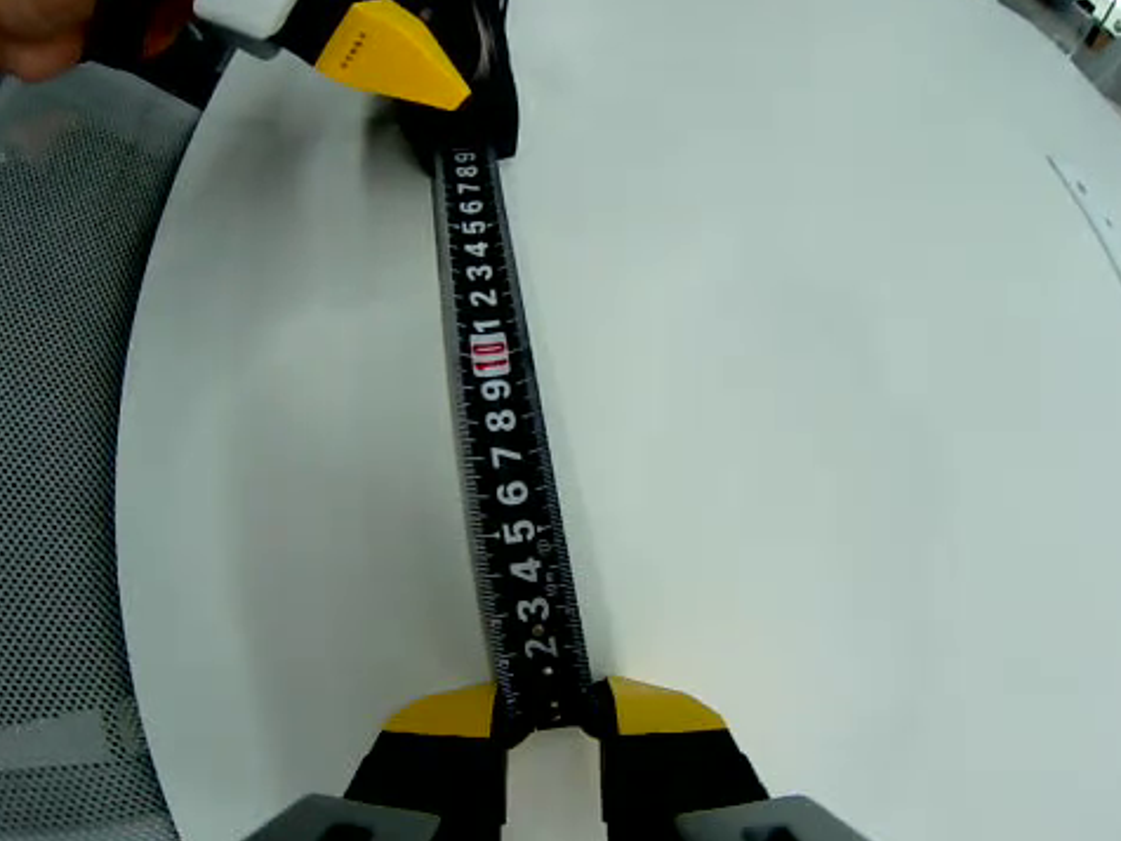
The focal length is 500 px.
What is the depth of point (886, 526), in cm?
12.9
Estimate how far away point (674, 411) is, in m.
0.14
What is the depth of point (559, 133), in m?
0.17
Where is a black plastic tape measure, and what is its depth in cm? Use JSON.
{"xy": [528, 597], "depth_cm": 11.5}
